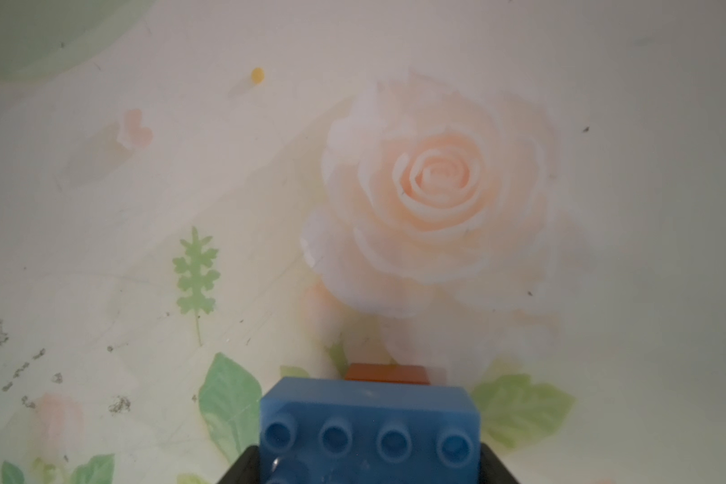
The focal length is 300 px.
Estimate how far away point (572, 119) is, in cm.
11.9
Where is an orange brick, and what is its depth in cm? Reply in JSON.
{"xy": [362, 371], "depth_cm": 13.0}
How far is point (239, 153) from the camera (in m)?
0.132
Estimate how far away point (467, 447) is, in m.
0.082
